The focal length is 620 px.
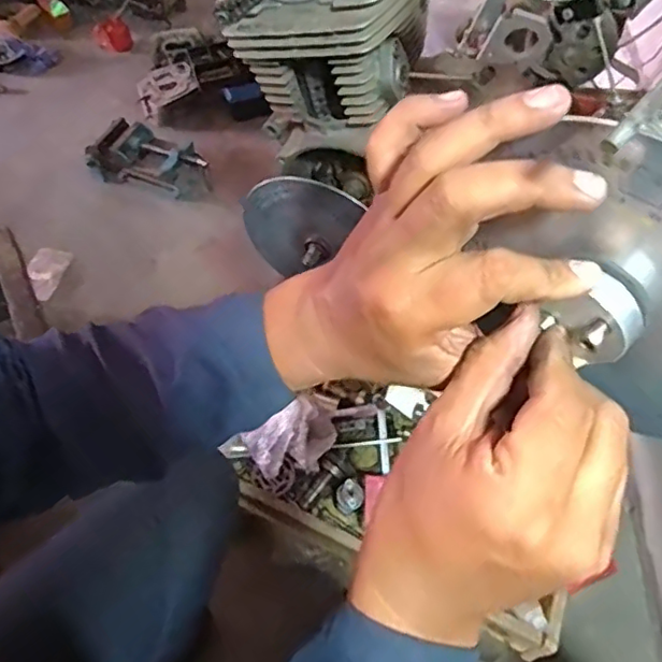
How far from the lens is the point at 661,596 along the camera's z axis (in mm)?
1054

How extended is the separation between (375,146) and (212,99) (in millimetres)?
1682

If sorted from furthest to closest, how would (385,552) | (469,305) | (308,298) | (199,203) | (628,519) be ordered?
(199,203) > (628,519) > (308,298) > (385,552) > (469,305)

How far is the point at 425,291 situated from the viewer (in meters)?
0.24

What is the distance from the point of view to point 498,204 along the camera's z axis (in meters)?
0.22

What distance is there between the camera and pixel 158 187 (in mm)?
1658

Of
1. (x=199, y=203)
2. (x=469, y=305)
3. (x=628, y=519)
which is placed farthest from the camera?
(x=199, y=203)

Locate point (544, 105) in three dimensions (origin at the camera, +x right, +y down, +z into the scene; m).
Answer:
(0.075, -0.079, 0.212)

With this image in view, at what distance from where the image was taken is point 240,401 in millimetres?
359

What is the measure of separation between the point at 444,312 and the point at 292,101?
1.149ft

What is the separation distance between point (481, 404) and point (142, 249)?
5.017ft

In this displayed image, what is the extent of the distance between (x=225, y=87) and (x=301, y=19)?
1.42m

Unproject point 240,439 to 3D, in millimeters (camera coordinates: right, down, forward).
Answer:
(-136, 155, 941)

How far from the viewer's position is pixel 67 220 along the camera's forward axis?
1678 mm

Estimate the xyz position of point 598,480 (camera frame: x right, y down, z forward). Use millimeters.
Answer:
(97, 53, 238)

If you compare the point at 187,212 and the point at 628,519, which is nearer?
the point at 628,519

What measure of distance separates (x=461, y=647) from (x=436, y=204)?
0.627 ft

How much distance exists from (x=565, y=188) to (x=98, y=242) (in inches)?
64.39

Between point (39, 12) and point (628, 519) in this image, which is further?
point (39, 12)

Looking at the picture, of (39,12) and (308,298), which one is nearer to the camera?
(308,298)

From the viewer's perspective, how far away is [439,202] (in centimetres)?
22.1

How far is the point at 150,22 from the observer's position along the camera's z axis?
7.488 ft

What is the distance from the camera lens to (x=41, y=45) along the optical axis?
6.886 feet
